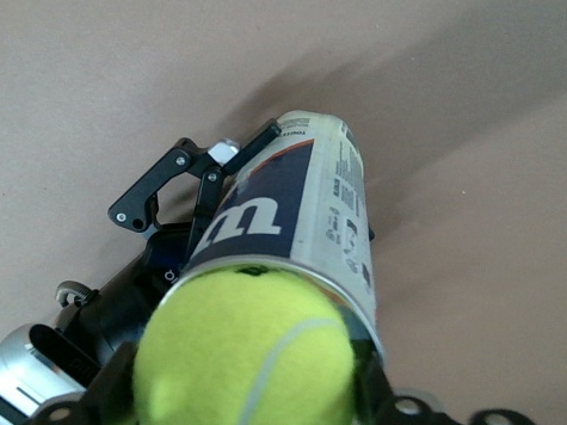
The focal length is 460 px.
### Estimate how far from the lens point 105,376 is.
~13.1 centimeters

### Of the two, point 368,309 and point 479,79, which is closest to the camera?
point 368,309

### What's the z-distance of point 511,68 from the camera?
~29.4 centimeters

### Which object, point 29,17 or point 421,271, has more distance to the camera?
point 421,271

